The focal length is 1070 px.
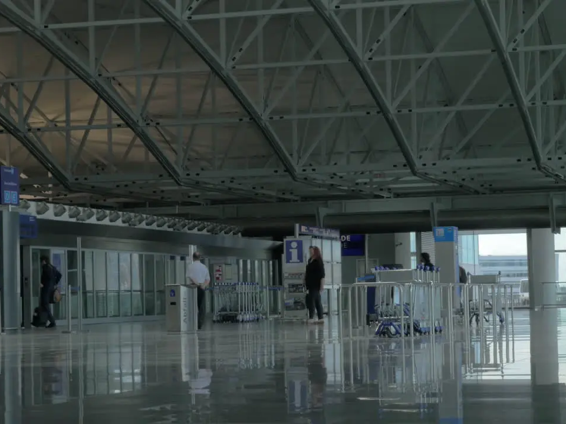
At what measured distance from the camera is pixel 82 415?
628 centimetres

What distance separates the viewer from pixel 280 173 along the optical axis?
108 feet

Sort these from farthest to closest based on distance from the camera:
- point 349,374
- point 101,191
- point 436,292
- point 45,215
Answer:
point 101,191 → point 45,215 → point 436,292 → point 349,374

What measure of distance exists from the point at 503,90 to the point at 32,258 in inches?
573

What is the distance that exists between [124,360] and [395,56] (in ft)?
47.8

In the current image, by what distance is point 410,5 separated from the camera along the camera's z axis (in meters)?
25.6

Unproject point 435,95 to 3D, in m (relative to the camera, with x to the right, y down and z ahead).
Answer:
(4.49, -3.42, 31.40)

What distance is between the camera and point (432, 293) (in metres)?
17.1

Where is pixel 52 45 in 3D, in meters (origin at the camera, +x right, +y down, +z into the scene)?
(-5.73, -4.16, 26.62)

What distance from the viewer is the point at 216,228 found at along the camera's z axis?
3824cm

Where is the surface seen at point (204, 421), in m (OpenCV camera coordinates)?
(-0.43, 1.14, 5.82)

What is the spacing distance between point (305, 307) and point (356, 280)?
9633 mm

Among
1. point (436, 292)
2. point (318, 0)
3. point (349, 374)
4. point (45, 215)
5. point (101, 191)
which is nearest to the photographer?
point (349, 374)

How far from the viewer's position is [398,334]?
58.3 ft

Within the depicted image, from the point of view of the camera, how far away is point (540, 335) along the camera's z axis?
16574 mm

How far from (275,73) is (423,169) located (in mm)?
5450

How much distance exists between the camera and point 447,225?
39.9m

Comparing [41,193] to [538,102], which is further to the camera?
[41,193]

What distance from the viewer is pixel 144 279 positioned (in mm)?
34831

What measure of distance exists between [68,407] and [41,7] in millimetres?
24031

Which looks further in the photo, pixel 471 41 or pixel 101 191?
pixel 101 191

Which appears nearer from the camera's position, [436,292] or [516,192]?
[436,292]

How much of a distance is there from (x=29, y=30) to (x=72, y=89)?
770cm
